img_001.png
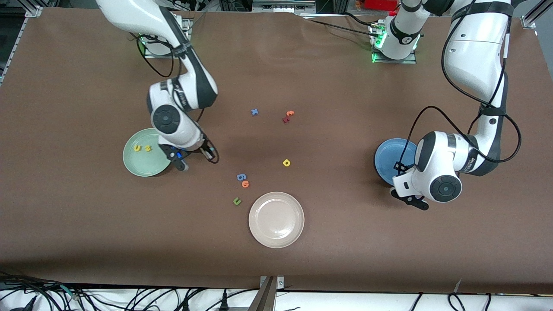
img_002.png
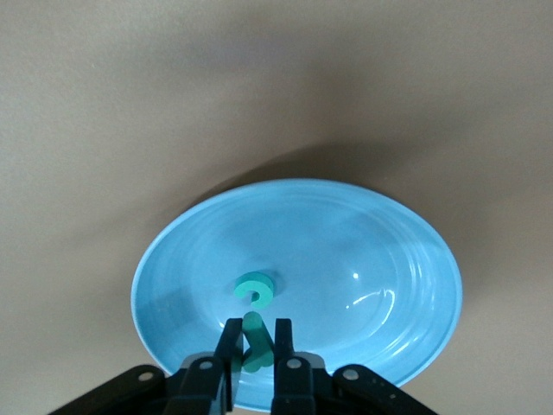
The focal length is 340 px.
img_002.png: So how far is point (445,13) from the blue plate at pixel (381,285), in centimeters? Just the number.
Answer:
14.9
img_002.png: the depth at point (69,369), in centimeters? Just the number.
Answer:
26.1
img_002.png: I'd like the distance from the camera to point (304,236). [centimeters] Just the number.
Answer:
19.3
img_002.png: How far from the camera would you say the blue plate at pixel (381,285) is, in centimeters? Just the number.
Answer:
21.2
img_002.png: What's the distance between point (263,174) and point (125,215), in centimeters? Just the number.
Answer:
8.3
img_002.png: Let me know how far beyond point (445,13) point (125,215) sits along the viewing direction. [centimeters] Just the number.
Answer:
4.8
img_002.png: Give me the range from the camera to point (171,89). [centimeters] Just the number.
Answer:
15.7
